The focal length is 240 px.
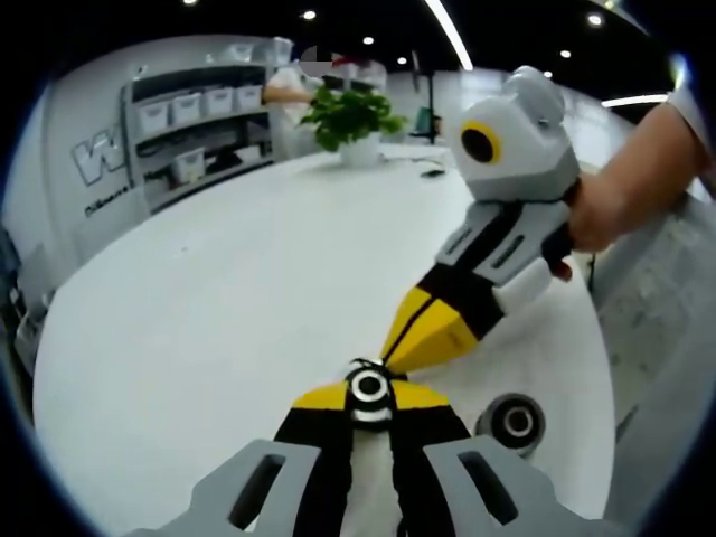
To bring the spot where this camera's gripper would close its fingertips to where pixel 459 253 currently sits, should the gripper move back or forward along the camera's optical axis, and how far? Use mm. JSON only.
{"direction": "forward", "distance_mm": 22}

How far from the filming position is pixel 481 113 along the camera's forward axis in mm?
96

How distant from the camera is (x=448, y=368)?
0.146 m

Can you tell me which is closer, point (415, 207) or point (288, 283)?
point (288, 283)

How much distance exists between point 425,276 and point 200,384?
18.1cm

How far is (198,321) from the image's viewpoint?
0.619ft

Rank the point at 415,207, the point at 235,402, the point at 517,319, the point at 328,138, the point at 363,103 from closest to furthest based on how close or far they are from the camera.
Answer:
the point at 235,402 → the point at 517,319 → the point at 415,207 → the point at 363,103 → the point at 328,138

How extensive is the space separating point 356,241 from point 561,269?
234 mm

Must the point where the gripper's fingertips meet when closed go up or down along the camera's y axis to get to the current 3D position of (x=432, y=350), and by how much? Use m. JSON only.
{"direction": "up", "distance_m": 0.022}

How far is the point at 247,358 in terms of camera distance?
0.158 meters

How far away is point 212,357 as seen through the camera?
0.511 feet

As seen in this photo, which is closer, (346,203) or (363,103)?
(346,203)

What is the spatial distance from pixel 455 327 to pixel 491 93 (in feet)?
17.947

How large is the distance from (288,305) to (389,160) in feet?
2.752

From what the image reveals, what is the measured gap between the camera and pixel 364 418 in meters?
0.109

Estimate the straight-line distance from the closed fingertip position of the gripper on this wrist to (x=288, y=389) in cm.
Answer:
6.1

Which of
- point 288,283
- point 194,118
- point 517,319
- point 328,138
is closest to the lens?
point 517,319

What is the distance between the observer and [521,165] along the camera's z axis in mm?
95

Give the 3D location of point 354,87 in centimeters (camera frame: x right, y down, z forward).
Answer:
(-18.9, -311.1, 307.1)

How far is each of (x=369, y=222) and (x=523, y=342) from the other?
265mm

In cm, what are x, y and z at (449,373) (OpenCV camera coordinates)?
(5.6, 6.6, 14.3)

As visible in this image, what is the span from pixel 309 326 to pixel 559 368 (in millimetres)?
207

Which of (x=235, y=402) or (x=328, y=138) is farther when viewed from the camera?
(x=328, y=138)

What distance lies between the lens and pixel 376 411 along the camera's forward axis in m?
0.112

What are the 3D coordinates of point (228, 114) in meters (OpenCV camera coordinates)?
(-1.193, -1.397, 1.475)

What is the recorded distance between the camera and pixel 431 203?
16.38 inches

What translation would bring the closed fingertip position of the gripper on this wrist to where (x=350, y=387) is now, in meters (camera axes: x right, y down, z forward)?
(-0.012, 0.003, 0.005)
